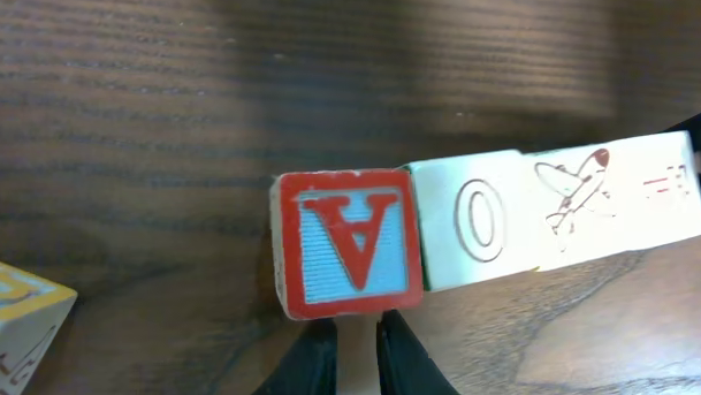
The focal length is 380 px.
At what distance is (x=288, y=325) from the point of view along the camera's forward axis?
0.102 metres

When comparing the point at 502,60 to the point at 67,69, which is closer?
the point at 67,69

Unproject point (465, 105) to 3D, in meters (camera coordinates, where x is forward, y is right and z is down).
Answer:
(0.122, 0.038, -0.030)

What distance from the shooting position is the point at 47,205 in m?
0.091

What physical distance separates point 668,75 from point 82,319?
21.6cm

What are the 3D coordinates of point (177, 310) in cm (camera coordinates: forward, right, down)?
(9.6, -4.4, 2.9)

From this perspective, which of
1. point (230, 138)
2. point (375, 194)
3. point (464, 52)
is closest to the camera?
point (375, 194)

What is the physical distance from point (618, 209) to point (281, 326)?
3.77 inches

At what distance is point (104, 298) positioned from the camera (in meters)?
0.092

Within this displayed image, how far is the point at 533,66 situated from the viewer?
13.0cm

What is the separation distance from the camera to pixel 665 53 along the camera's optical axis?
148 mm

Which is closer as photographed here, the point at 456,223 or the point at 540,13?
the point at 456,223

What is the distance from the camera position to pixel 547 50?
0.435 ft

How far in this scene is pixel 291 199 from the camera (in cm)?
7.6

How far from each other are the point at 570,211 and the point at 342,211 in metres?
0.060

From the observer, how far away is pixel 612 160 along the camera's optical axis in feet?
0.321

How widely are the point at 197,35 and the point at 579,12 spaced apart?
0.445 feet

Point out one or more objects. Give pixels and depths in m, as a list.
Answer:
- yellow-edged block (14,318): 0.066 m
- airplane block (573,191): 0.094 m
